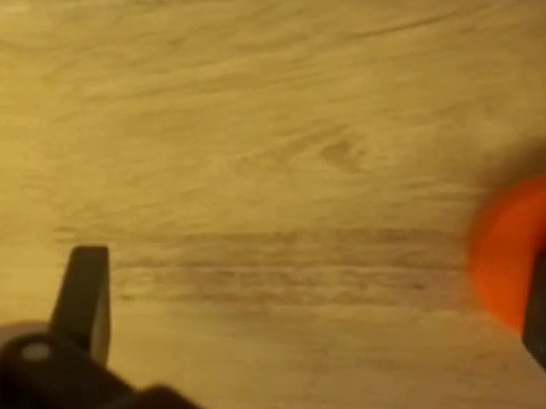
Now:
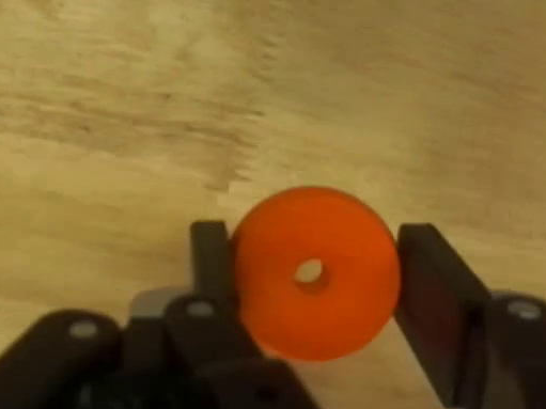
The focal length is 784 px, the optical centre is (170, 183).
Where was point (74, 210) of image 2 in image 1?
[420, 377]
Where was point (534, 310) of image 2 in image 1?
on the gripper
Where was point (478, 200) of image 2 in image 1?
out of view
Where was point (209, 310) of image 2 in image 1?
on the gripper
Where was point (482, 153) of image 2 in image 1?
out of view
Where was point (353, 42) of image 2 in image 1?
out of view
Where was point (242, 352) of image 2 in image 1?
on the gripper
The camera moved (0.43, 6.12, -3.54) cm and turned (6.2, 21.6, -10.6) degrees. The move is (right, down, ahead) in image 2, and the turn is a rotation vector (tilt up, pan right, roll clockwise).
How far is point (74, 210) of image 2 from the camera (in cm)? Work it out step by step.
Same point in image 1: (420, 377)
Lens distortion: small
With the camera's turn undone = (420, 377) rotated by (-6.2, -21.6, 10.6) degrees = (74, 477)
Shift in y = 477 - 210 = 267 px
Pixels from centre = 477 - 183 = 294 px
Depth = (focal length · move down - pixels from centre · move ahead) / shift = (784 · 6.12 - 294 · (-3.54)) / 267 = (4798.08 - (-1040.76)) / 267 = 5838.84 / 267 = 21.9 cm
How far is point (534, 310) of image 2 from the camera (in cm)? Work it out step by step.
Same point in image 1: it moves with the camera, so can't triangulate
Depth ≈ 12.7 cm
